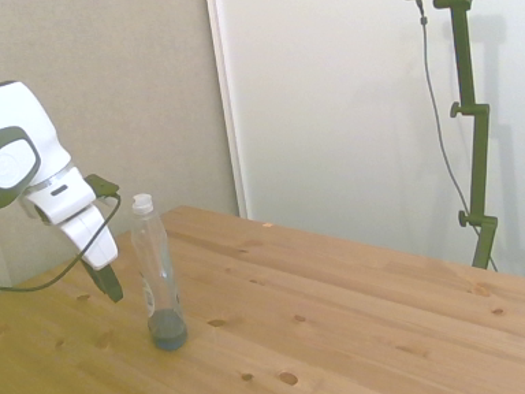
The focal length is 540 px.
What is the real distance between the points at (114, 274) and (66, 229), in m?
0.136
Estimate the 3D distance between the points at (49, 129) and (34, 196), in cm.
8.8
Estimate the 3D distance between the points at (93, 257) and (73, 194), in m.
0.084
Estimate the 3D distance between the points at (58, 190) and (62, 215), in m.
0.038
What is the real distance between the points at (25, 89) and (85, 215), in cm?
17.6
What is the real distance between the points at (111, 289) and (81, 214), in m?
0.155
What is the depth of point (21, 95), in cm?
66.5
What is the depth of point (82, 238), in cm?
67.0
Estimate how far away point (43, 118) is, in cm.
68.6
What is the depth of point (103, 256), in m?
0.685
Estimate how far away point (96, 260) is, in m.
0.681
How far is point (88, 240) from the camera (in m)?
0.674
